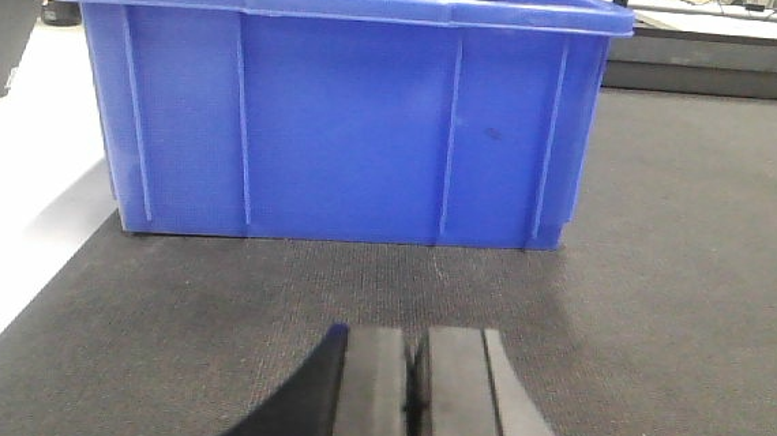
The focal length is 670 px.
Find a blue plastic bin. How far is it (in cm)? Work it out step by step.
Location: (295, 94)
Opposite edges: (95, 84), (594, 105)
Size in the image = sqrt((594 - 95)^2 + (105 - 84)^2) = 499 px
True size: about 32.1 cm
Depth = focal length * true size / size in the image = 670 * 32.1 / 499 = 43.1 cm
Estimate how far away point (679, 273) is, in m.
0.480
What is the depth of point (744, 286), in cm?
46.8
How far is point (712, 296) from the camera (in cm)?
45.1
